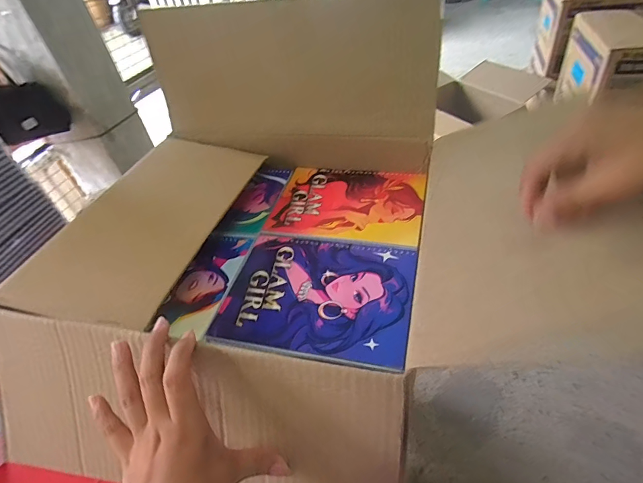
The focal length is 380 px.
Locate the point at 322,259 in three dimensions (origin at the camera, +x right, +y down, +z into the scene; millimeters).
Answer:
(2, 21, 436)

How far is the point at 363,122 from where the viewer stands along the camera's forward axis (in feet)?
1.76

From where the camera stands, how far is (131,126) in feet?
6.01

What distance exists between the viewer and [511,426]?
4.051 feet

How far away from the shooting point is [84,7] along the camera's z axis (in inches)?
61.25

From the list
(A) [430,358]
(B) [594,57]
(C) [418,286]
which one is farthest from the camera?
(B) [594,57]

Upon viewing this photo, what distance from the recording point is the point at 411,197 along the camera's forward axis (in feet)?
1.65

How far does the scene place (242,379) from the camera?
0.31 m

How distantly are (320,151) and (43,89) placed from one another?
161.3 centimetres

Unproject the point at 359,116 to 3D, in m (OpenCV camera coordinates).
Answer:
(0.055, -0.179, 0.533)

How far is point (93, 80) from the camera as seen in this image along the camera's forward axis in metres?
1.64

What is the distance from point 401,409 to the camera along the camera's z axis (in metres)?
0.27

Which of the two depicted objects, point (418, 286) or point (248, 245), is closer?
point (418, 286)

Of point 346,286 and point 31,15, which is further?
point 31,15

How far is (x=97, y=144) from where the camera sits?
1.76 m

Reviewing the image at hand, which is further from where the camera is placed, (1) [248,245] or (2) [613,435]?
(2) [613,435]

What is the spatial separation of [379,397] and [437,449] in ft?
3.85

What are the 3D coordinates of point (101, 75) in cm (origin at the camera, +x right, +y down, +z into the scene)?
(-96.8, -72.9, 167.2)

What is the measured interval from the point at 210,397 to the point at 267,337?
0.07 m

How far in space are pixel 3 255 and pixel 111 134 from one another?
117.7 cm

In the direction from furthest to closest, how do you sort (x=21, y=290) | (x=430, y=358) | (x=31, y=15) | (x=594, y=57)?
1. (x=31, y=15)
2. (x=594, y=57)
3. (x=21, y=290)
4. (x=430, y=358)

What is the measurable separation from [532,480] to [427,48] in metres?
1.31

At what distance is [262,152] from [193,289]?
0.25 metres
